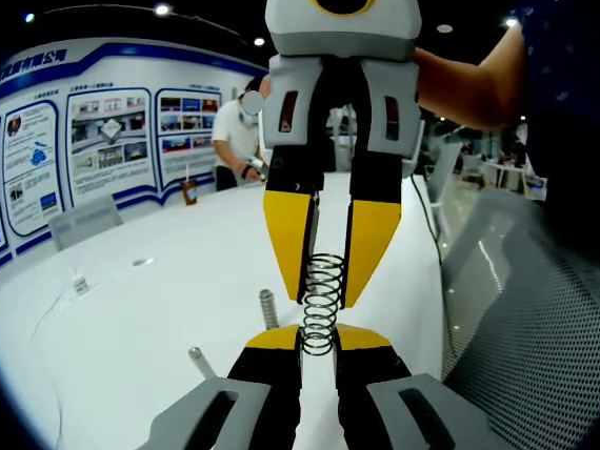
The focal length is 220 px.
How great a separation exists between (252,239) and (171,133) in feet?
7.139

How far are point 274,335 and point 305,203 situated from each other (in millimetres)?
60

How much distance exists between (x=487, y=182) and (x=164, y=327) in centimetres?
566.3

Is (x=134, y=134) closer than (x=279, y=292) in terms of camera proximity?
No

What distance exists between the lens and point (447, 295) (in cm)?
29.1

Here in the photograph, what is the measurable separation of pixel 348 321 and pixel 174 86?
268.4 cm

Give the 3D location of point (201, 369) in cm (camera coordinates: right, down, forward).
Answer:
(-8.4, 12.1, 14.5)

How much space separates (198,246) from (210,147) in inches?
93.16

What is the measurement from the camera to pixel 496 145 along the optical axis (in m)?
3.468

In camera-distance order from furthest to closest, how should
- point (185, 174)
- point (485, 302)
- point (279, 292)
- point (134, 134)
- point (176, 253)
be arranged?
point (185, 174), point (134, 134), point (176, 253), point (279, 292), point (485, 302)

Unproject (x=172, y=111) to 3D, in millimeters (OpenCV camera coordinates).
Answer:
(-1402, -1209, 1901)

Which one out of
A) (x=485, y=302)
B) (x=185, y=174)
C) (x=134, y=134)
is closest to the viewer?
(x=485, y=302)

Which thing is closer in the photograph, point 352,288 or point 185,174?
point 352,288

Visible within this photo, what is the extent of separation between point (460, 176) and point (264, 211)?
5.685 m

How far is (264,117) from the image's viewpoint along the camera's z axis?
99 mm

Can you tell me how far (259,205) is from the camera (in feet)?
2.822

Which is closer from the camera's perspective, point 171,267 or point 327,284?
point 327,284

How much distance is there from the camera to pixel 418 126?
0.279 ft

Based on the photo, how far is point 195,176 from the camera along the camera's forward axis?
236.6cm

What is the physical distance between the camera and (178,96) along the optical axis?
6.254 feet

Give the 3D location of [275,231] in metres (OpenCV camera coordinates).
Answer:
(-0.010, 0.003, 0.091)

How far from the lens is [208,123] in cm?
238.7

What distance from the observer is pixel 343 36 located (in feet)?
0.254
